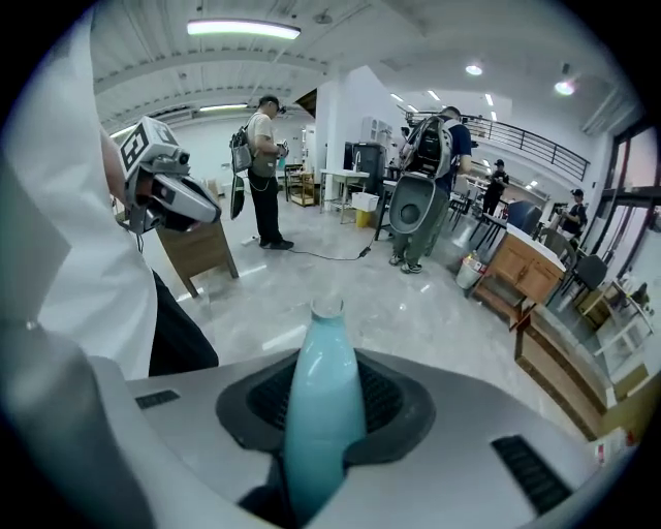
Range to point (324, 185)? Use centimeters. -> 304.7
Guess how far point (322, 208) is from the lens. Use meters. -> 3.170
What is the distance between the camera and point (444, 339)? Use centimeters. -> 95.0
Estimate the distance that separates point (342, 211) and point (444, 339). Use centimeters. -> 221.9
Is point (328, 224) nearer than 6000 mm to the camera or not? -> Yes.
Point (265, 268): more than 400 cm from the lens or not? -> No.
